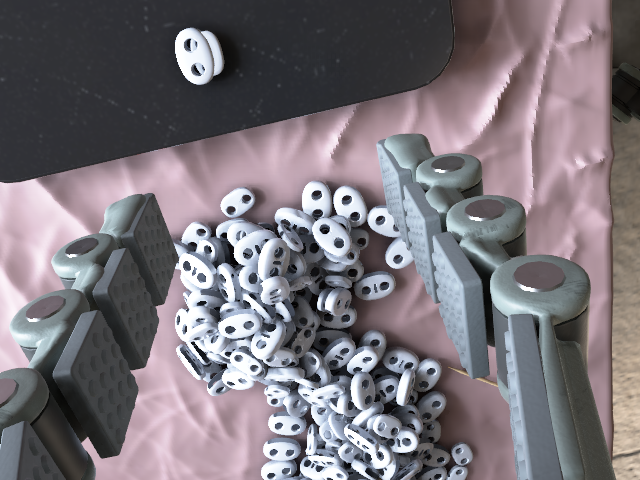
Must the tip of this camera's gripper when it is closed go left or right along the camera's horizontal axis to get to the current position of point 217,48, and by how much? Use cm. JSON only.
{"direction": "left", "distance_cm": 3.0}

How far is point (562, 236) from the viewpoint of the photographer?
0.312 meters

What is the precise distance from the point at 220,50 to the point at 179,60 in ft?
0.056

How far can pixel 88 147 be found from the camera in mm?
253

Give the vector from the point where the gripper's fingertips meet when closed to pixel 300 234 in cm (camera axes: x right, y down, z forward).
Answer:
(0.2, 0.0, 14.2)

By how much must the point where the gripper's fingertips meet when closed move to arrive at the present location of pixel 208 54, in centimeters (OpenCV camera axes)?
(-3.4, -7.3, 8.6)

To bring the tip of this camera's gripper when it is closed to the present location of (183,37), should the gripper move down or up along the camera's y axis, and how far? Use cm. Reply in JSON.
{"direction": "up", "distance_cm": 7.8}

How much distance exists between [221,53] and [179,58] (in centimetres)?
1.7

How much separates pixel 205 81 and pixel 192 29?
2.1 cm

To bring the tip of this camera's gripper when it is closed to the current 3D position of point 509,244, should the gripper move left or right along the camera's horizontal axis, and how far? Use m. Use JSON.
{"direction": "right", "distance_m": 0.047}

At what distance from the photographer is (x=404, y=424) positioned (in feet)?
1.090

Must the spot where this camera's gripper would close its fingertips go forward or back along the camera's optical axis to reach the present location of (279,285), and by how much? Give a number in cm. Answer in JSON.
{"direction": "forward", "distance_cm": 11.9}

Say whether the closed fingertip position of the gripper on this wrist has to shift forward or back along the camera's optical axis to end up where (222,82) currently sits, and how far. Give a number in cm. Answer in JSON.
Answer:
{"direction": "forward", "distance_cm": 9.7}

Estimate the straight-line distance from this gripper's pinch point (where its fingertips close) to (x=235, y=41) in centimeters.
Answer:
12.3

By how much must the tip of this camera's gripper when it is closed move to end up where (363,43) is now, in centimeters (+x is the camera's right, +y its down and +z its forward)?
(3.0, -8.0, 9.5)

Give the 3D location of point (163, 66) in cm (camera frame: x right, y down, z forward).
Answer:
(-6.5, -7.2, 24.2)

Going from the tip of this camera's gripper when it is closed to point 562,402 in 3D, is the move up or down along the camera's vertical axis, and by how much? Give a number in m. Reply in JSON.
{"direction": "down", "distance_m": 0.022}

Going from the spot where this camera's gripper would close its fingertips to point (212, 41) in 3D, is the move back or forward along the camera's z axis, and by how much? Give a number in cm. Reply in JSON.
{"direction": "forward", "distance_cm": 8.5}

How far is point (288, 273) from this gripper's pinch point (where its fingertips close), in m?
0.136

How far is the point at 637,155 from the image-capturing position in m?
1.049
